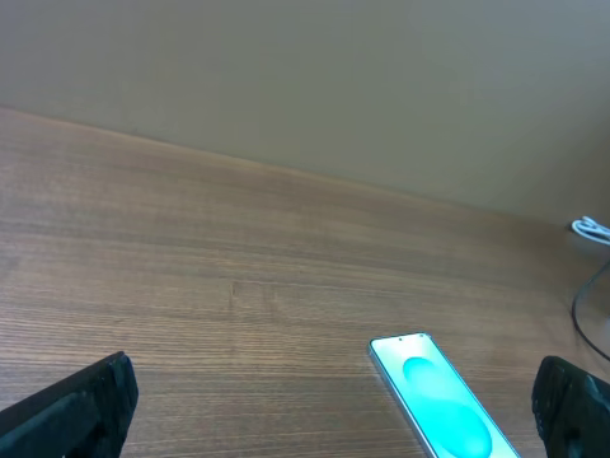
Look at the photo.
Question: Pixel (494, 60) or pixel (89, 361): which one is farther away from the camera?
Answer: pixel (494, 60)

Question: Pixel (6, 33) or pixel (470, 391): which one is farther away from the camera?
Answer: pixel (6, 33)

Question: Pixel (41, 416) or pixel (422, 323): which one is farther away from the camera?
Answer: pixel (422, 323)

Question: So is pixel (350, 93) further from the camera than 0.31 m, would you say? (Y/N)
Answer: Y

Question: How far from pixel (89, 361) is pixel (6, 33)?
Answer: ~0.423 m

